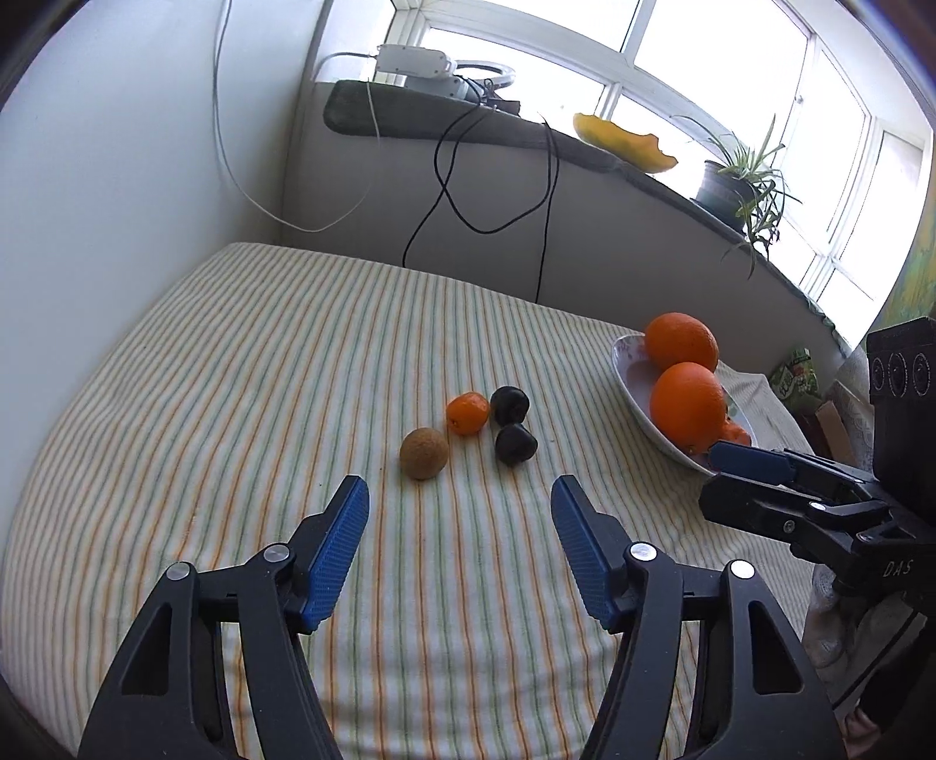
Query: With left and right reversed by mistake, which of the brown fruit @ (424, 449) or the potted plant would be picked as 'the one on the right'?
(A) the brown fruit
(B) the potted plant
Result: A
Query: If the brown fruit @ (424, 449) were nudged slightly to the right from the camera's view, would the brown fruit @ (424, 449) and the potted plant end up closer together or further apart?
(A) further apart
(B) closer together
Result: B
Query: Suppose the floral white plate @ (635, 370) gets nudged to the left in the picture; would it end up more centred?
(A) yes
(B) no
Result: A
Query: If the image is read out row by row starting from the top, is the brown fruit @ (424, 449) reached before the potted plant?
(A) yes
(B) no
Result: B
